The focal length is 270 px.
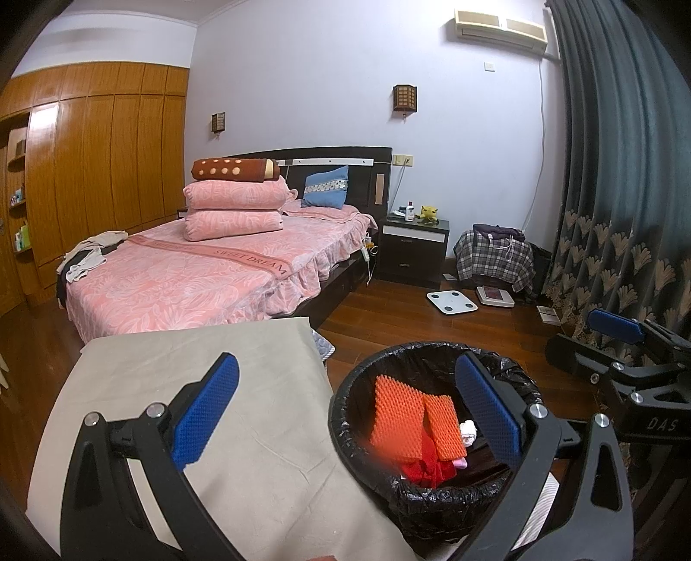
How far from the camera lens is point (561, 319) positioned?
1.32m

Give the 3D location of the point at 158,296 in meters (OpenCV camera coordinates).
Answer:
(-0.643, 0.044, 0.740)

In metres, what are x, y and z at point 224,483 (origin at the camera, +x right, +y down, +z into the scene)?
(-0.152, 0.246, 0.232)

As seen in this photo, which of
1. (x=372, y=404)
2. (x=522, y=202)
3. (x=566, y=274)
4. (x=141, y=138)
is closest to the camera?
(x=372, y=404)

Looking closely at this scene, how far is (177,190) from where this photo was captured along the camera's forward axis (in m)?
2.94

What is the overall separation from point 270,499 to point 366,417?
205 mm

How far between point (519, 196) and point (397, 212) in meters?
1.05

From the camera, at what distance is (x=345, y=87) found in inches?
75.16

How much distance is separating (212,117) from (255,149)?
80.5 cm

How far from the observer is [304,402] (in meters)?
0.38

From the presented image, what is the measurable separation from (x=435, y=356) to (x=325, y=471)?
0.31 meters

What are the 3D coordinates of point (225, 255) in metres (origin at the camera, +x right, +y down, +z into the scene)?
(-0.555, -0.128, 1.119)

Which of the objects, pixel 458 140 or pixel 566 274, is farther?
pixel 458 140

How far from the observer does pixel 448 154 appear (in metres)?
1.85

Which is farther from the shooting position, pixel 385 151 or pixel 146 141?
pixel 146 141

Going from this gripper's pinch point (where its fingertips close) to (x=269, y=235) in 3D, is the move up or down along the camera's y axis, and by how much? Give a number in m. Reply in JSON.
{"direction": "up", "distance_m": 0.304}

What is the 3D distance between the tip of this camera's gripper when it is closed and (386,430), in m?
0.30

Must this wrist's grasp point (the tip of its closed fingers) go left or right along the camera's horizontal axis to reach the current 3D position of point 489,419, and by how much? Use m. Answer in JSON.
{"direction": "right", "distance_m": 0.053}

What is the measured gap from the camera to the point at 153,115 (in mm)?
2146

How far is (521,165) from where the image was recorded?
1633 millimetres

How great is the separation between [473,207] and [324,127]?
148.3cm

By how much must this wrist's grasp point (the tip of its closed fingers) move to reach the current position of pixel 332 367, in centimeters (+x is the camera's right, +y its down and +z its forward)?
(-6.6, 34.3, 103.4)

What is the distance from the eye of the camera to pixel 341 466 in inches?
10.88

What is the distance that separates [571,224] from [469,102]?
4.048 ft

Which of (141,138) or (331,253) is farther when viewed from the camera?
(141,138)

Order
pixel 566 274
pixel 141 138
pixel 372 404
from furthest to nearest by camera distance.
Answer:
pixel 141 138, pixel 566 274, pixel 372 404

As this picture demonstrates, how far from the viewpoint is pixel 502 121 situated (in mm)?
1563
